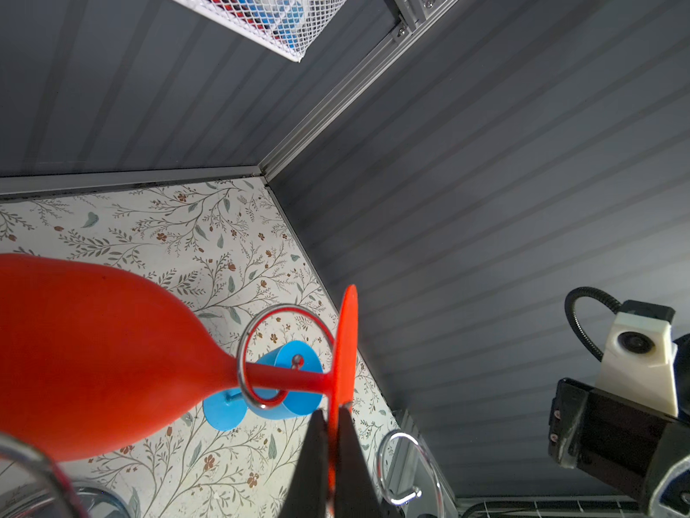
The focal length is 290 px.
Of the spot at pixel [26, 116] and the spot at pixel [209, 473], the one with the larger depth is the spot at pixel [209, 473].
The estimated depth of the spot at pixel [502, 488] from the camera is 76.3 cm.
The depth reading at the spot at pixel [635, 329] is 24.8 cm.
